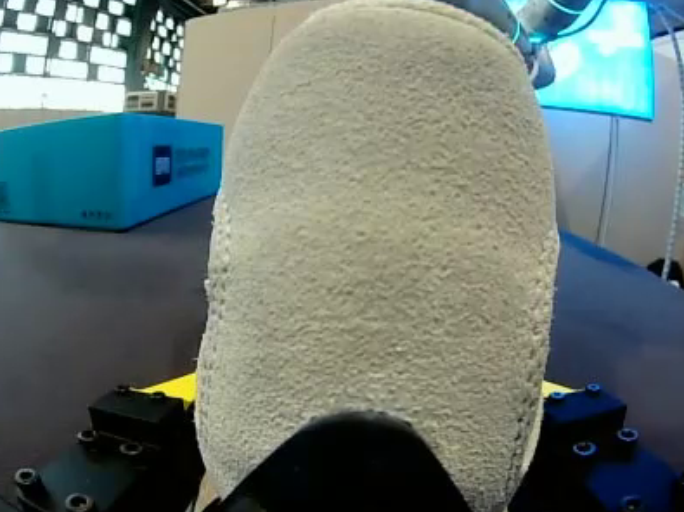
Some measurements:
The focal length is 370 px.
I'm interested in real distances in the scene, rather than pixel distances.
1. What's the spatial distance between the spot at pixel (418, 16) and the spot at pixel (572, 156)?
The estimated distance from the spot at pixel (572, 156) to the spot at pixel (418, 16) is 2.465 m.
2. At what distance from the camera does the spot at pixel (432, 199) appear?
The spot at pixel (432, 199) appears at a camera distance of 0.062 m.
3. Identify whichever of the spot at pixel (90, 236) and the spot at pixel (496, 288) lies farther from the camera.
Of the pair the spot at pixel (90, 236) and the spot at pixel (496, 288), the one farther out is the spot at pixel (90, 236).
4. What is the depth value of the spot at pixel (414, 165)?
The distance from the camera to the spot at pixel (414, 165) is 0.062 m.
